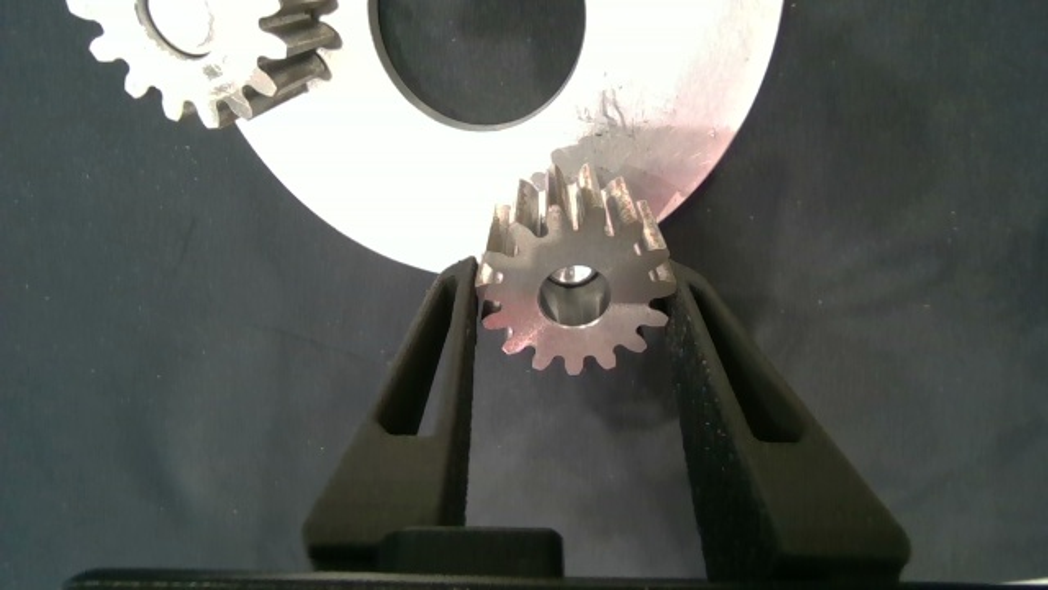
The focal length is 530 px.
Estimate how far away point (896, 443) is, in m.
0.196
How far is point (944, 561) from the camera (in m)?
0.230
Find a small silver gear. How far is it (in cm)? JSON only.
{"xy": [591, 305], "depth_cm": 11.8}
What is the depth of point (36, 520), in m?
0.250
